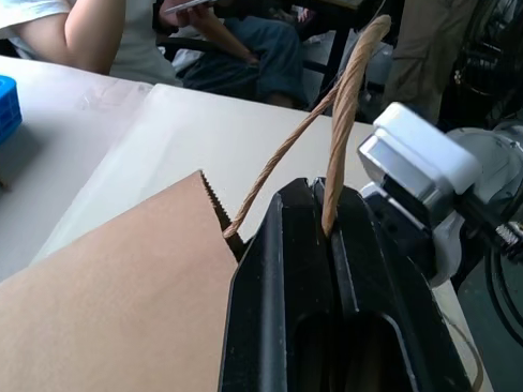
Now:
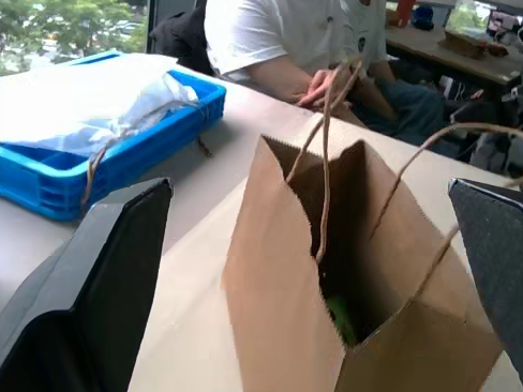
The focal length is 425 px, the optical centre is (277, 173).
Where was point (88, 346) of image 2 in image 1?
on the gripper
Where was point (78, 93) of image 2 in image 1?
out of view
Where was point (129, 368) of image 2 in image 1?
on the gripper
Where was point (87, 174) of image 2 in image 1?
out of view
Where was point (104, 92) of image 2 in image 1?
out of view
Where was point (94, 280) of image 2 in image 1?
on the gripper
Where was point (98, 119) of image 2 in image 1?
out of view
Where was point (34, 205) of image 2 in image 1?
out of view
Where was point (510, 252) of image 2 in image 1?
on the gripper
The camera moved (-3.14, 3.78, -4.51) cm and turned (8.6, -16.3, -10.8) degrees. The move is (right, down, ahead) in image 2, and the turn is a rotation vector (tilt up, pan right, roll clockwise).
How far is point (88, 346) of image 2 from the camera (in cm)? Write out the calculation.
In image 1: it moves with the camera, so can't triangulate
Estimated depth ≈ 6.4 cm
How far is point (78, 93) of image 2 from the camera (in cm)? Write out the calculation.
In image 1: out of view, so can't triangulate
Estimated depth ≈ 44.3 cm
